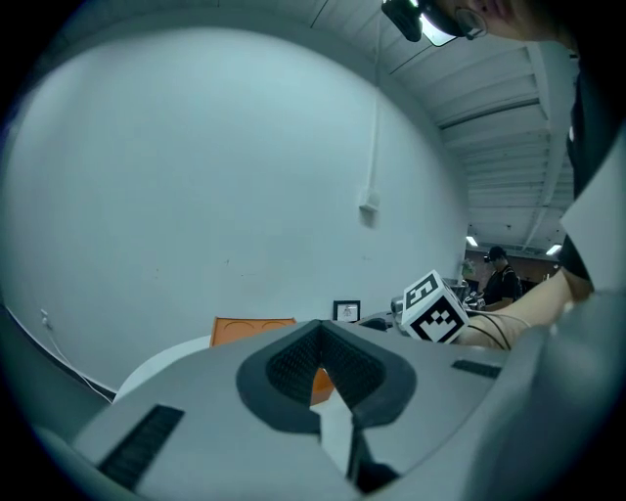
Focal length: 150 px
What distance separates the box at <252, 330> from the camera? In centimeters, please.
roughly 35.8 cm
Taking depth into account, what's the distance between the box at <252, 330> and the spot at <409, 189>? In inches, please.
roughly 41.6 in
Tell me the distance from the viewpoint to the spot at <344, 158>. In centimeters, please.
roughly 58.6 cm
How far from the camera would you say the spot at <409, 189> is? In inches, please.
roughly 31.0 in
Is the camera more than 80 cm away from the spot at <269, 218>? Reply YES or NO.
NO
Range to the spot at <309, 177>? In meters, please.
roughly 0.535 m
